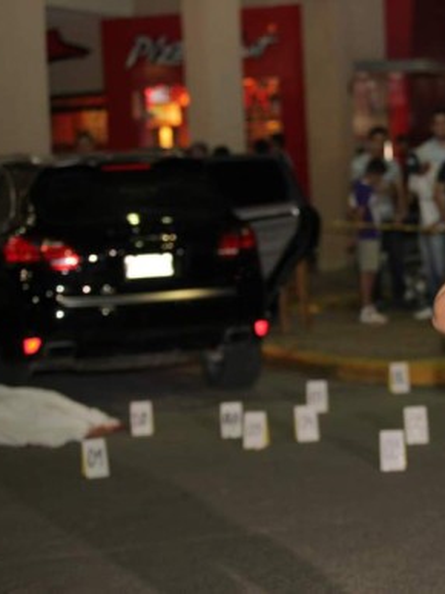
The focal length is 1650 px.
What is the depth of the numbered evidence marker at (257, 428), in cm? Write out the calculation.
Opposite edges: (255, 410), (255, 450)
Physical span across the view ≈ 24.6 cm
Span in the image = 450 - 410 = 40 px
Depth = focal length * physical span / span in the image = 1650 * 24.6 / 40 = 1014.8 cm
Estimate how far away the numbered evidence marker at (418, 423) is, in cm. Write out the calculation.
Opposite edges: (414, 405), (418, 445)
Physical span across the view ≈ 24.7 cm
Span in the image = sqrt((418 - 414)^2 + (445 - 405)^2) = 40 px
Depth = focal length * physical span / span in the image = 1650 * 24.7 / 40 = 1018.9 cm
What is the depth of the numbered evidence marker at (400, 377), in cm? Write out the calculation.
Opposite edges: (399, 361), (399, 394)
Physical span across the view ≈ 25.1 cm
Span in the image = 394 - 361 = 33 px
Depth = focal length * physical span / span in the image = 1650 * 25.1 / 33 = 1255.0 cm
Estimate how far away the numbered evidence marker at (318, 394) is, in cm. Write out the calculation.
Opposite edges: (319, 379), (319, 413)
Physical span across the view ≈ 23.7 cm
Span in the image = 413 - 379 = 34 px
Depth = focal length * physical span / span in the image = 1650 * 23.7 / 34 = 1150.1 cm
